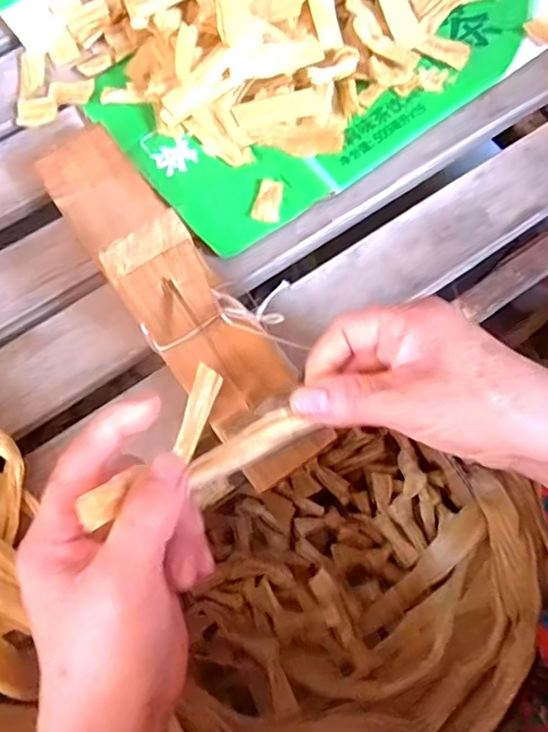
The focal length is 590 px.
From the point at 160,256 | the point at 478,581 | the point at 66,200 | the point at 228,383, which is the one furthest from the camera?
the point at 478,581

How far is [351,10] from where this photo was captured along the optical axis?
1.461 ft

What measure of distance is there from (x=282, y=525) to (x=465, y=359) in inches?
11.89

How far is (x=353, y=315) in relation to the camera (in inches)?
11.10

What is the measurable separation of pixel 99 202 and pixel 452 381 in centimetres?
26.6

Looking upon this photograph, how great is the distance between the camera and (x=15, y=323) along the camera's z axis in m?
0.395

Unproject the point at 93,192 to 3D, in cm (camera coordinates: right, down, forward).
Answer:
(-12.2, -11.8, 39.6)

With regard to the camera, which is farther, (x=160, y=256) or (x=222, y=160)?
(x=222, y=160)

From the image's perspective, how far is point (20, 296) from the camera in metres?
0.401

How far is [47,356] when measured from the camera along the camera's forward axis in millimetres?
390

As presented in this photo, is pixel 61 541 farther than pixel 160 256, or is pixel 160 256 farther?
pixel 160 256

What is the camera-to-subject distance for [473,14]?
18.59 inches

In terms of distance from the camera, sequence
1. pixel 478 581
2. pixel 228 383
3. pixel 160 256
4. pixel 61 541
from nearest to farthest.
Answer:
pixel 61 541 → pixel 160 256 → pixel 228 383 → pixel 478 581

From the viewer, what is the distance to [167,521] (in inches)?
9.28

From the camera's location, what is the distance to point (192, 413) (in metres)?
0.353

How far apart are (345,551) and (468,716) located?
14.7cm

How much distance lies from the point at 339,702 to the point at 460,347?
0.324 m

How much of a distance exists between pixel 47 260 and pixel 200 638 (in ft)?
1.007

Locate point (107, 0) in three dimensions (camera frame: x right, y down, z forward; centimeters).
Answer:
(-12.8, -28.0, 44.9)

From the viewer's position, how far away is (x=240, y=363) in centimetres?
36.3

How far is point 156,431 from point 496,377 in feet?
0.713

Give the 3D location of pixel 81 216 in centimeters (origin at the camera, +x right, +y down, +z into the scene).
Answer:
(-12.8, -10.0, 39.0)
